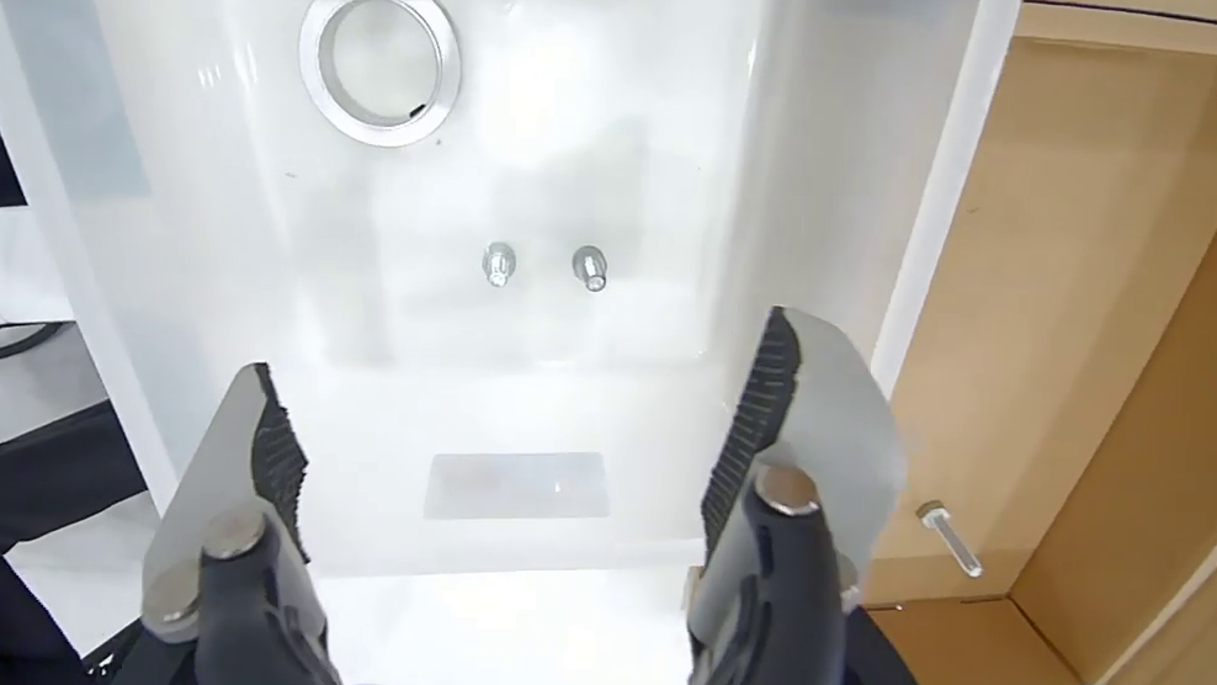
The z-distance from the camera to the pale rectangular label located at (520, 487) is 20.0 centimeters.
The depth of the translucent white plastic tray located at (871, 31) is 14.5 centimeters.
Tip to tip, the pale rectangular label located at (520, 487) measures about 6.0 centimeters.
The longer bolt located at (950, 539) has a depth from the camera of 29.0 centimeters.
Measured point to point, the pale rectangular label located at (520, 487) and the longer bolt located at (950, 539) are 23.7 centimeters apart.
